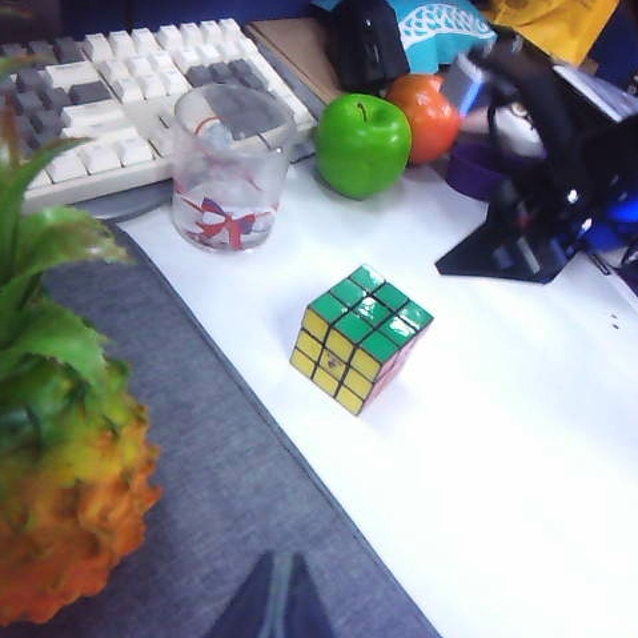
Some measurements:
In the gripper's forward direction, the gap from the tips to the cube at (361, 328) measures 23.0 centimetres.
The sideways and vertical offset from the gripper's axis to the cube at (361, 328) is 1.8 centimetres right and 8.9 centimetres down.
